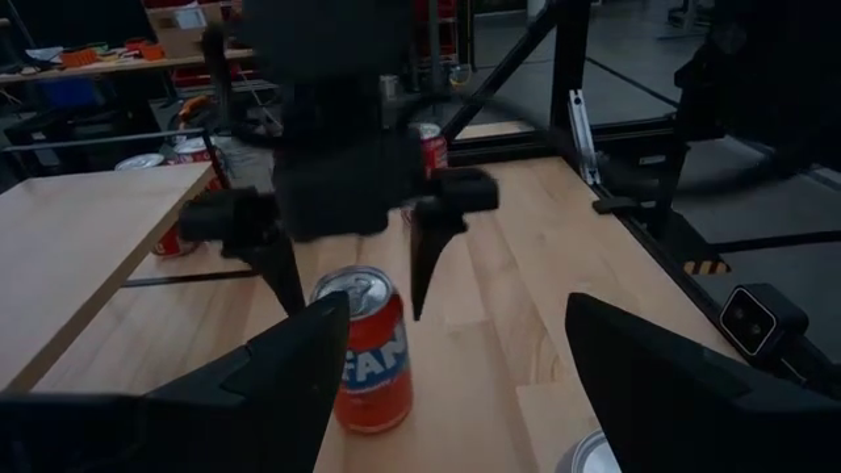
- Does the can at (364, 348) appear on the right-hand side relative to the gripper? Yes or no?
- no
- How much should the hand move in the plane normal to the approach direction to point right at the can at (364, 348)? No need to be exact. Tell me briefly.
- You'd move 2 inches to the left and 4 inches down.
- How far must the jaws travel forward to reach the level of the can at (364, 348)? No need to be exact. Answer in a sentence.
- Counting only the direction the gripper points, the can at (364, 348) is ahead of the jaw tips by 5 inches.
